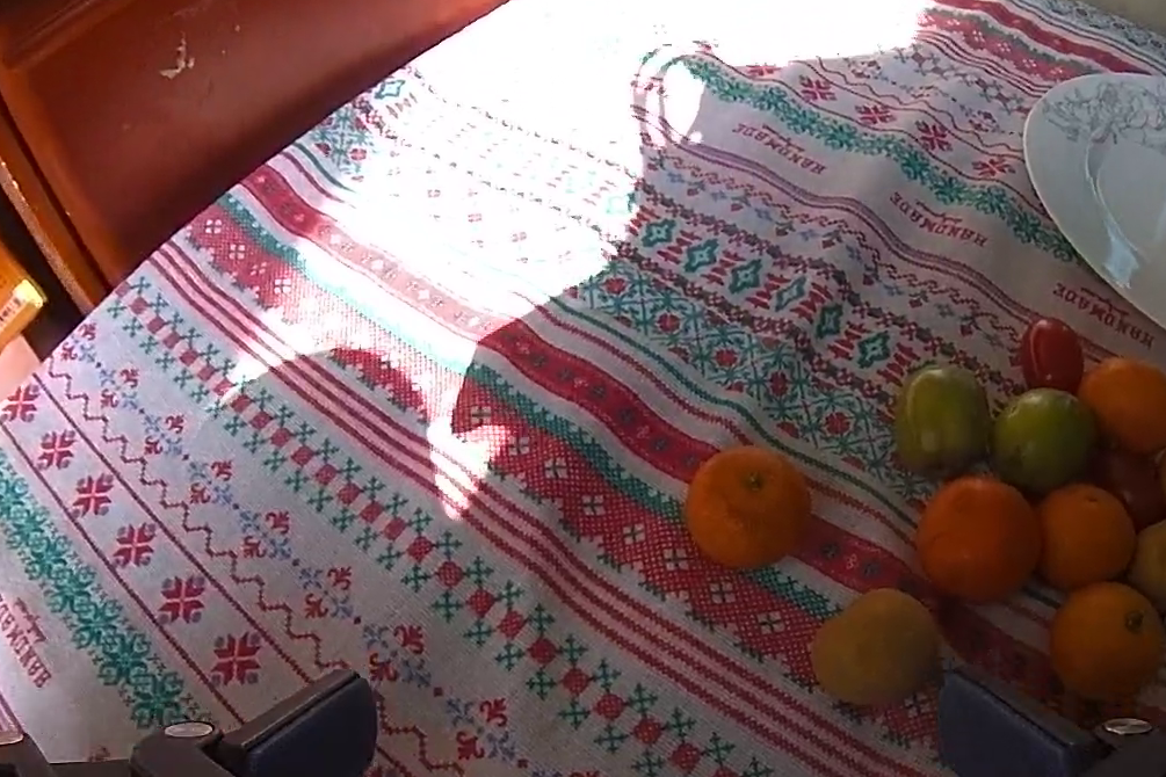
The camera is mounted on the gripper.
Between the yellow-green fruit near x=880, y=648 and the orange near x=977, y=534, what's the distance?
4.0 cm.

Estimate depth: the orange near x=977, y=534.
20.5 cm.

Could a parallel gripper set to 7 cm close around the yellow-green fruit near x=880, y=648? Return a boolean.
True

